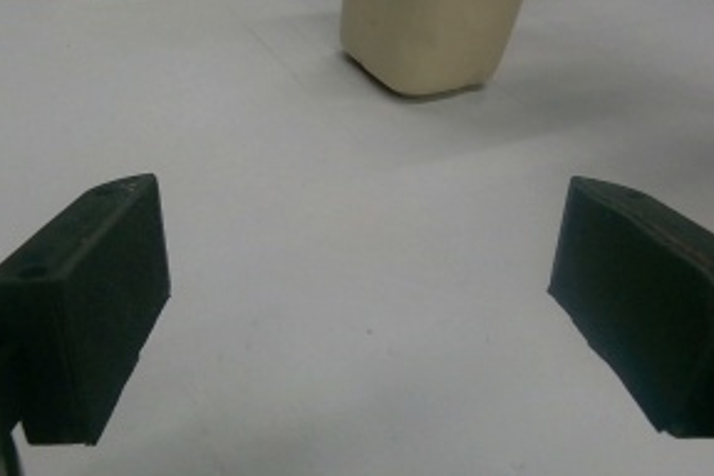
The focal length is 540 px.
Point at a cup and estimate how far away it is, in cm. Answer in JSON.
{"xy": [437, 21], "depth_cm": 27.3}
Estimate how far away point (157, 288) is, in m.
0.101
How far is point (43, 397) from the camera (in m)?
0.075
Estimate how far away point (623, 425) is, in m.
0.176
